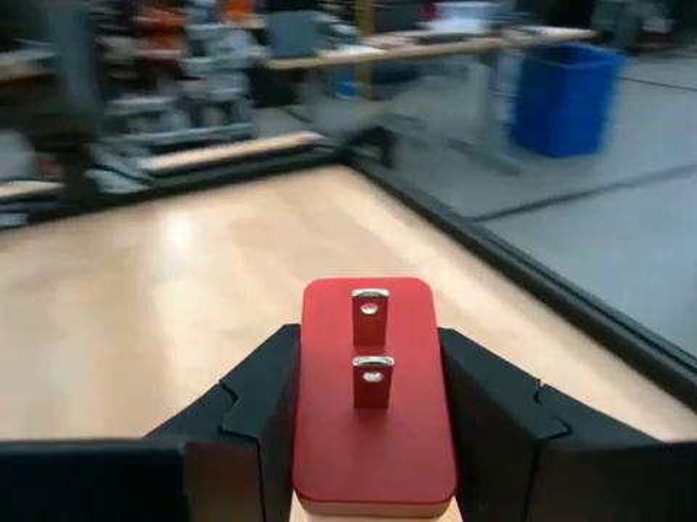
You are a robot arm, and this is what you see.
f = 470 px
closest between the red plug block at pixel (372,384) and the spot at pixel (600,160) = red plug block at pixel (372,384)
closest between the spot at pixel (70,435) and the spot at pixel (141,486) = spot at pixel (141,486)
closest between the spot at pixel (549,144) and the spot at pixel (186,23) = spot at pixel (186,23)
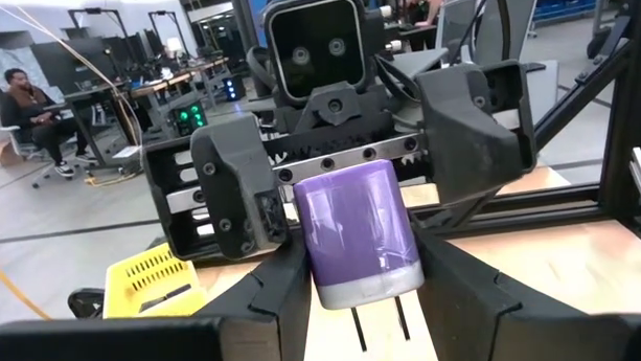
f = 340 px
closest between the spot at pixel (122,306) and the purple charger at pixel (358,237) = purple charger at pixel (358,237)
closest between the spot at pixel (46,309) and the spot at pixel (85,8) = spot at pixel (46,309)
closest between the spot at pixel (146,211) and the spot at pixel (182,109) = spot at pixel (146,211)
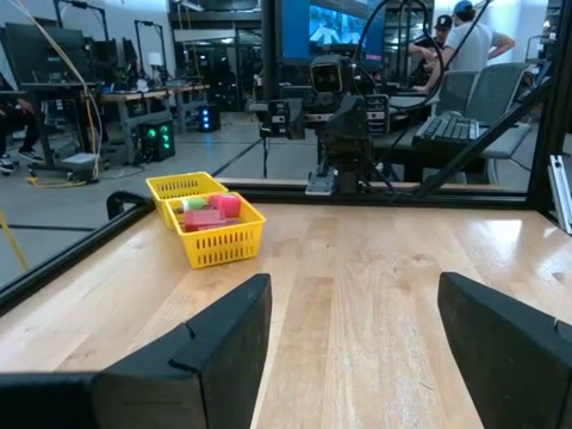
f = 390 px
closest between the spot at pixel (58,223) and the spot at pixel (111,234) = spot at pixel (111,234)
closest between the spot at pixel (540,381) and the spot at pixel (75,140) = spot at pixel (540,381)
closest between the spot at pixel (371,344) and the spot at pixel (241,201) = spot at pixel (371,344)
